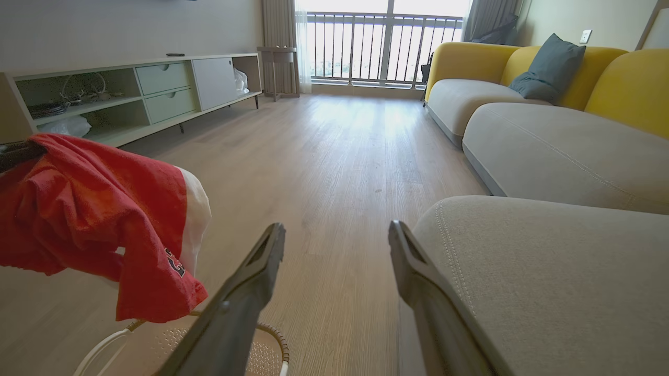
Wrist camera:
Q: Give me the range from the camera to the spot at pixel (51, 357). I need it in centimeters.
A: ~51.2 cm
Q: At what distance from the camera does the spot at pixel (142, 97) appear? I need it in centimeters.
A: ~127.7 cm
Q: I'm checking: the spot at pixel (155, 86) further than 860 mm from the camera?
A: yes
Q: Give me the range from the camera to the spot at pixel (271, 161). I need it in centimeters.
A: ~141.0 cm
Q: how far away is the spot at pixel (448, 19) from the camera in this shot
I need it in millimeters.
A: ~2872 mm
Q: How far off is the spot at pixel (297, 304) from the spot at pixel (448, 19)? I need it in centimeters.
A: ~341.6 cm
